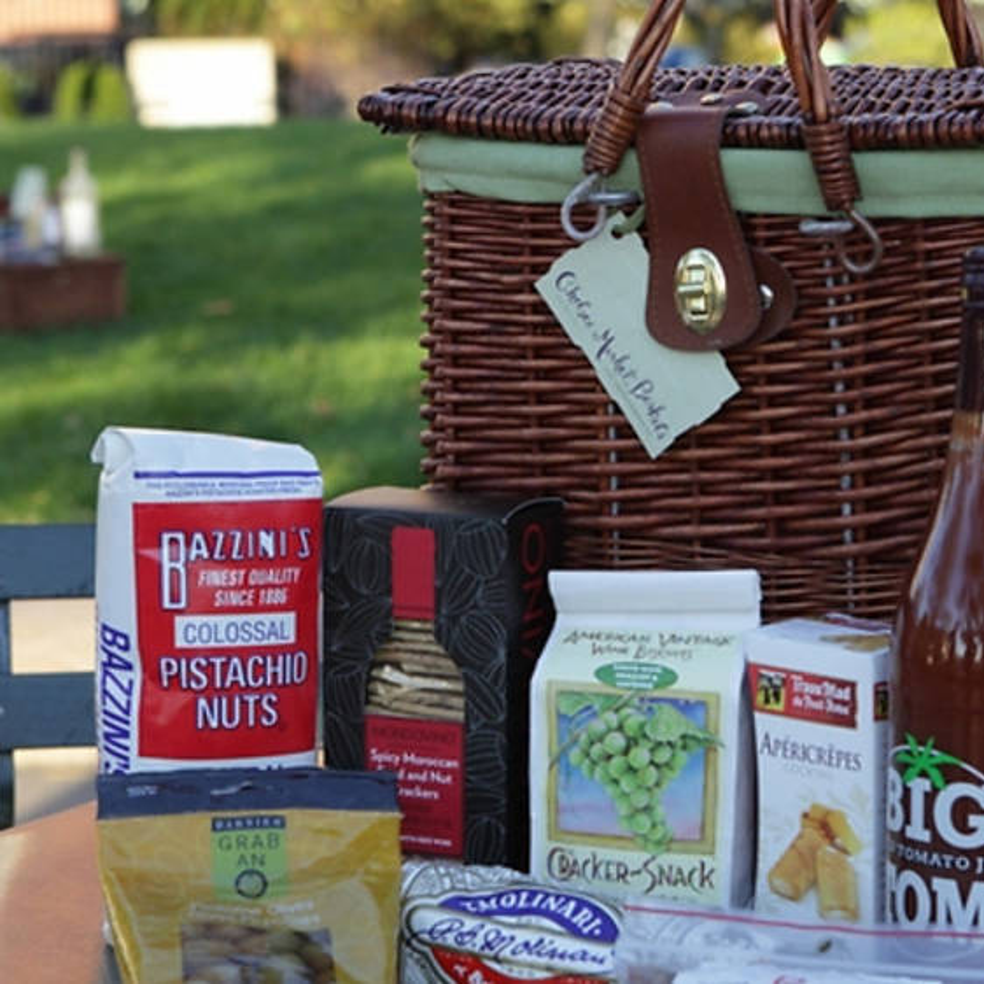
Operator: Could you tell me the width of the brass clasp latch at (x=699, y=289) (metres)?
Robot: 0.022 metres
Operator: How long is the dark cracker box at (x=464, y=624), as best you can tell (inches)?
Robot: 6.6 inches
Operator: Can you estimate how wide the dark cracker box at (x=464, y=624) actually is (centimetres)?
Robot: 10.2 centimetres
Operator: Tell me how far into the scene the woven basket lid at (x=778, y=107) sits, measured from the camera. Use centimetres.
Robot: 137.0 centimetres
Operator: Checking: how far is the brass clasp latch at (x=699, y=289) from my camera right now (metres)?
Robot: 1.316 metres
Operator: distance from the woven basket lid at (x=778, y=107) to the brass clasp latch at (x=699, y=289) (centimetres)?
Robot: 10.9 centimetres
